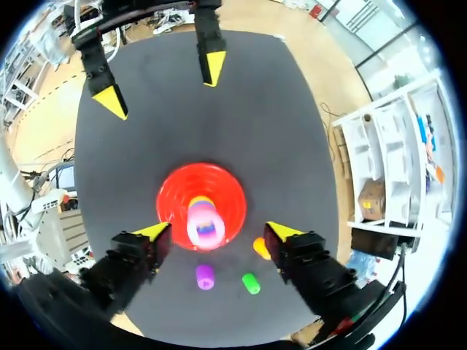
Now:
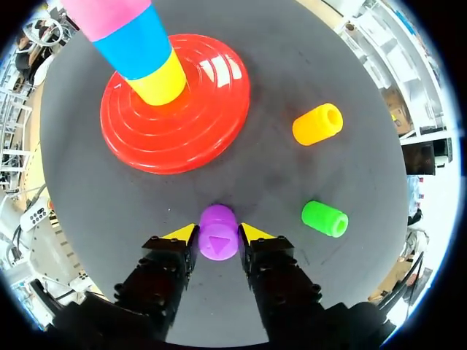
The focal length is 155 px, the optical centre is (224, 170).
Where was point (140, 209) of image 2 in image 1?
[168, 255]
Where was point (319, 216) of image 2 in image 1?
[249, 281]
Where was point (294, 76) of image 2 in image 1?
[271, 214]
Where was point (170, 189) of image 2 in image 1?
[188, 252]
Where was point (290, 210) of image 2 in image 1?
[237, 274]
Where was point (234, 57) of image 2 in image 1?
[243, 205]
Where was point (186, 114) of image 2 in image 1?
hidden
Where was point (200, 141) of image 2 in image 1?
hidden
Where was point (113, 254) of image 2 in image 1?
hidden
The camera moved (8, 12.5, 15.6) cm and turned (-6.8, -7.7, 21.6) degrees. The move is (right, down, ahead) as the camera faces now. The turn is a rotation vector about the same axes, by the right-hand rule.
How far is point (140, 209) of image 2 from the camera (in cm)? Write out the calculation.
Match in image 1: (168, 255)
Lens distortion: too large to triangulate
Depth ≈ 14.8 cm
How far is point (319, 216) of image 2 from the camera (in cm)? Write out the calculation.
Match in image 1: (249, 281)
Lens distortion: too large to triangulate
Depth ≈ 12.2 cm
